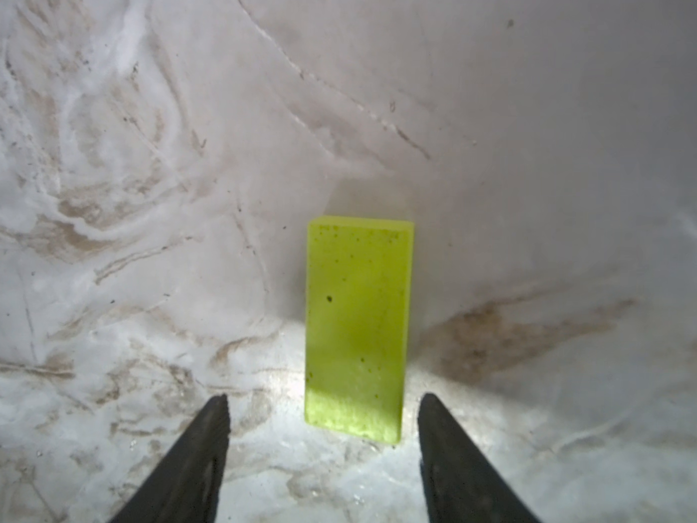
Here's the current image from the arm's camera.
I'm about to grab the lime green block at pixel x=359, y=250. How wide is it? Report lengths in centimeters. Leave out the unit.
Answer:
2.7
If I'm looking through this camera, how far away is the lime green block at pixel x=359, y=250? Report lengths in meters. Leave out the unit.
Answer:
0.090
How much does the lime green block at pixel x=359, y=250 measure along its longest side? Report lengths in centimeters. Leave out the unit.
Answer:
5.6
